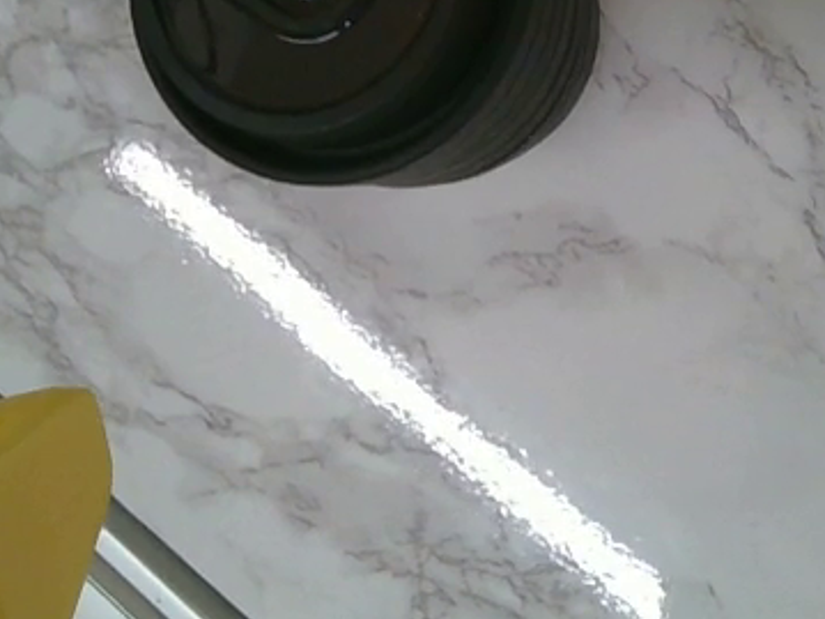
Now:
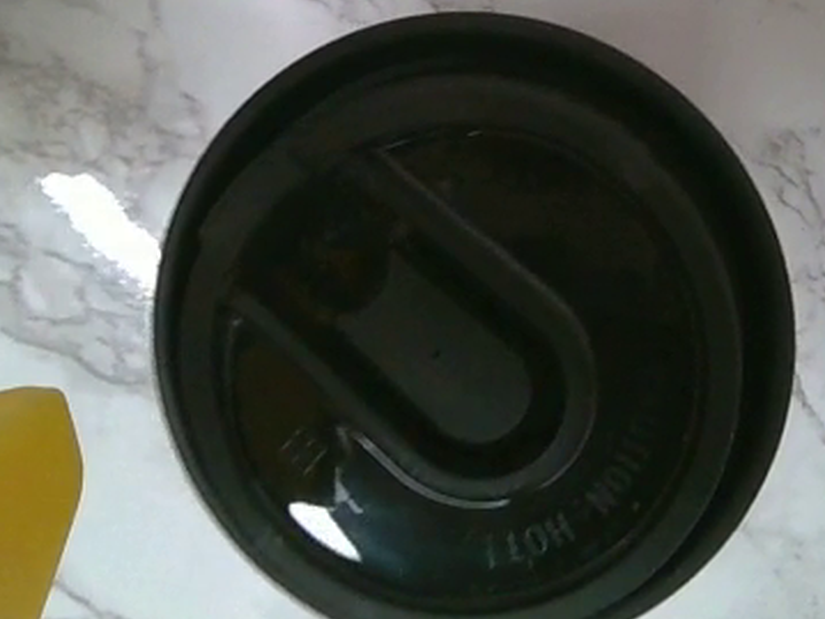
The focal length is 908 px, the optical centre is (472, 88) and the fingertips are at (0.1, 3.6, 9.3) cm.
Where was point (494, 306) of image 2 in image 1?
out of view
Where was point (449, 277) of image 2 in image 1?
out of view
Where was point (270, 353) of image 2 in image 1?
out of view
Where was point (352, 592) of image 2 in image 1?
[243, 110]
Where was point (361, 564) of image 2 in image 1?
[252, 99]
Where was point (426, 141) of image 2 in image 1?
out of view
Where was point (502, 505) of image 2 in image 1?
[332, 36]
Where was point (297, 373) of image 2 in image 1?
out of view
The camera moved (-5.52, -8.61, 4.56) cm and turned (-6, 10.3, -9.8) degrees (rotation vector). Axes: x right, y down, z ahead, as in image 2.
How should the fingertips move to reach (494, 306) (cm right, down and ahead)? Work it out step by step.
Same point in image 1: out of view, so can't triangulate
Estimated depth ≈ 11.2 cm
Right of the camera = (x - centre x) * depth / focal length = (494 - 472) * 11.2 / 908 = 0.3 cm
Down from the camera = (y - centre y) * depth / focal length = (306 - 88) * 11.2 / 908 = 2.7 cm
From the fingertips = (right, down, depth) - fingertips = (0.3, 2.7, 11.2) - (0.1, 3.6, 9.3) = (0.2, -0.9, 1.9) cm
If I closed now, would that point be between the fingertips? no
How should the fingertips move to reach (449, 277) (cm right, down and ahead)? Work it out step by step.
Same point in image 1: out of view, so can't triangulate
Estimated depth ≈ 11.1 cm
Right of the camera = (x - centre x) * depth / focal length = (449 - 472) * 11.1 / 908 = -0.3 cm
Down from the camera = (y - centre y) * depth / focal length = (277 - 88) * 11.1 / 908 = 2.3 cm
From the fingertips = (right, down, depth) - fingertips = (-0.3, 2.3, 11.1) - (0.1, 3.6, 9.3) = (-0.4, -1.3, 1.8) cm
If I closed now, would that point be between the fingertips? no
